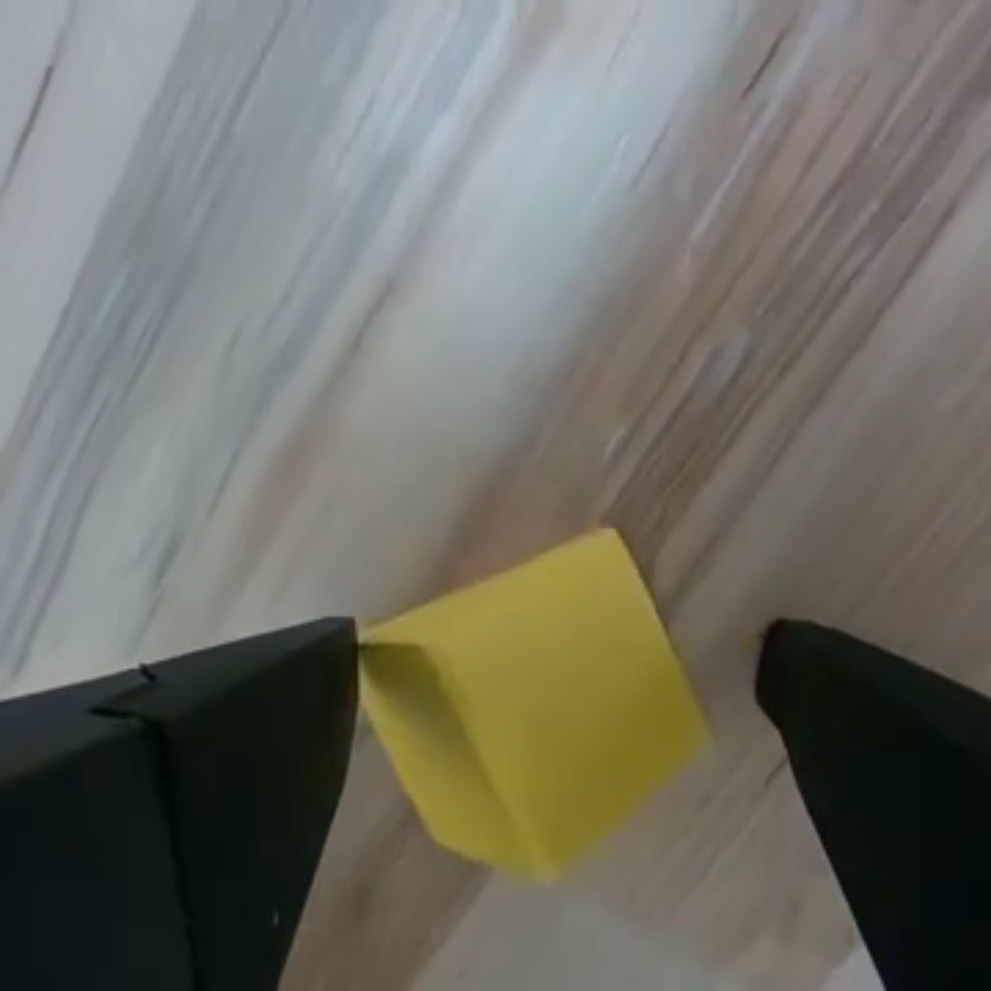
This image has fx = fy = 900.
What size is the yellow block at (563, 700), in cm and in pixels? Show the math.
Physical size ≈ 4.0 cm
Edge pixels: (397, 778), (672, 651)
Size in pixels = √((672 - 397)² + (778 - 651)²) = 303 px
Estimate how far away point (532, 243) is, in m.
0.112
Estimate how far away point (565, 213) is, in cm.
11.1
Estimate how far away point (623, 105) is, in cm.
10.7
